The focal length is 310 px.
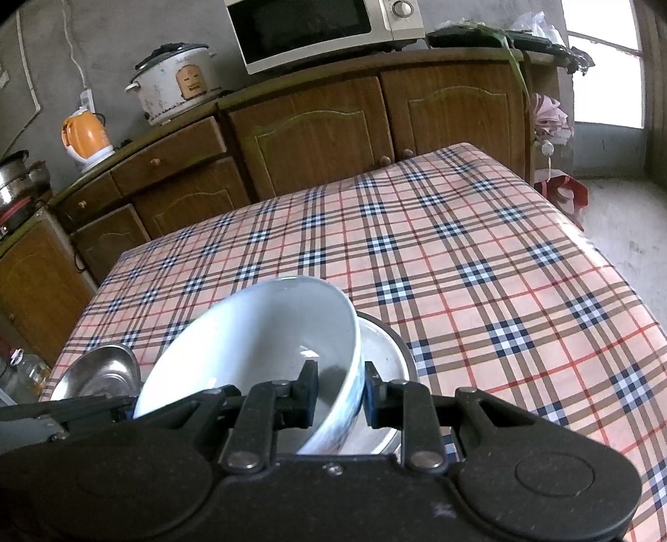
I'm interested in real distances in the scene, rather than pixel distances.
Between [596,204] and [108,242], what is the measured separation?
203.5 cm

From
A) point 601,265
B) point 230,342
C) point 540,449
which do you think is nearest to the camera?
point 540,449

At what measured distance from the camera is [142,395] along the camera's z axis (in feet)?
0.422

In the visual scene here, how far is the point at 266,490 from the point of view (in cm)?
4.5

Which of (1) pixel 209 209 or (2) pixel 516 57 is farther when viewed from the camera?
(1) pixel 209 209

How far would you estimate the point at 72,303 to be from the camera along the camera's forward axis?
0.911m

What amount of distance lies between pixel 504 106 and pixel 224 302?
792 millimetres

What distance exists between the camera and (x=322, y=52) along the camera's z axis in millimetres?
641

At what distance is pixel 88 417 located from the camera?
0.120m

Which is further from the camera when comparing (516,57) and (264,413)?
(516,57)

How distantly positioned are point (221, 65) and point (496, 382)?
4.172ft

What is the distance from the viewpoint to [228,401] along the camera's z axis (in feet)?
0.281

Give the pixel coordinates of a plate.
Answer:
[382,348]

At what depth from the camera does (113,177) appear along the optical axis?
0.725 metres

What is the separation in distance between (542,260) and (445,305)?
14.3 cm

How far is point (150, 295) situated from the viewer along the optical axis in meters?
0.484

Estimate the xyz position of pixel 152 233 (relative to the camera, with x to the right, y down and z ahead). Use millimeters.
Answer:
(-567, -128, 869)

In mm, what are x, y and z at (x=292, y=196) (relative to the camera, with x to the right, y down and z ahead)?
(-84, -153, 631)
